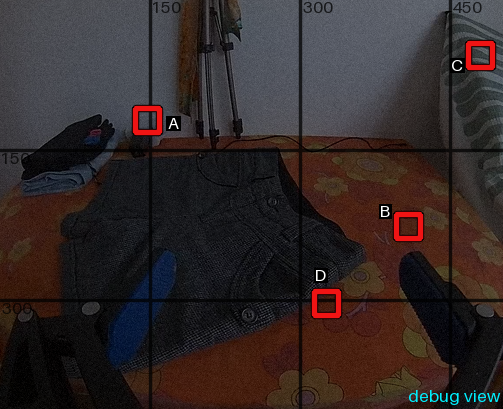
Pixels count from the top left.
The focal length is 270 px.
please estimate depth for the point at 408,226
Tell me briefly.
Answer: About 38.9cm.
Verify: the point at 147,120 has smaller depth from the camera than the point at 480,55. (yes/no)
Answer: no
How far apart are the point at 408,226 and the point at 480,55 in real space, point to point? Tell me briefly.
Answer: Just about 48.2cm.
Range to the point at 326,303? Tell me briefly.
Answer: The depth is 29.3cm.
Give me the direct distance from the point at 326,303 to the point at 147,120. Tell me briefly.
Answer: Roughly 62.6cm.
